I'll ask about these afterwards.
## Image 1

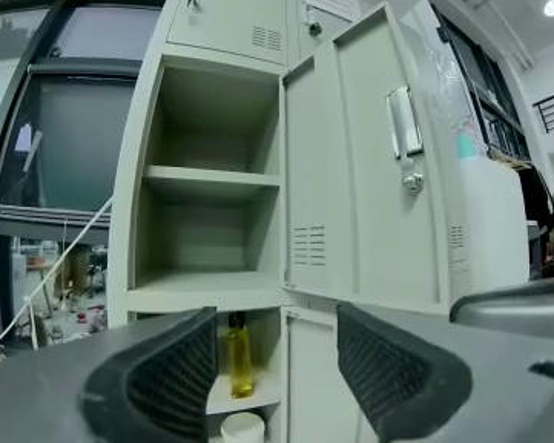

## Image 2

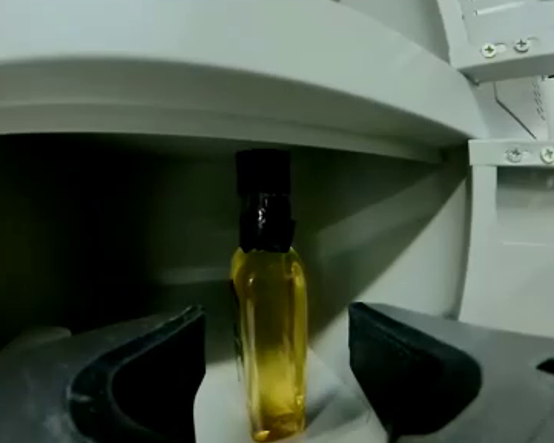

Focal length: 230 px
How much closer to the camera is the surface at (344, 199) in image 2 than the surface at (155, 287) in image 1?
15.5 cm
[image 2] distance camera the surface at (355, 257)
roughly 19.1 cm
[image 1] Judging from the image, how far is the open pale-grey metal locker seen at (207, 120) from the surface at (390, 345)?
roughly 69.8 cm
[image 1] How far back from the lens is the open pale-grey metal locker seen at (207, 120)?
roughly 62.8 cm
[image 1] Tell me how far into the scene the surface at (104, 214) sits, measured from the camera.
roughly 86.4 cm
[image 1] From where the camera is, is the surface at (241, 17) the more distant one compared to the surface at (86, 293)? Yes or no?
no
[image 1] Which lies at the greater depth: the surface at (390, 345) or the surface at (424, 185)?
the surface at (424, 185)
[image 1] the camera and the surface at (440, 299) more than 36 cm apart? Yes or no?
no
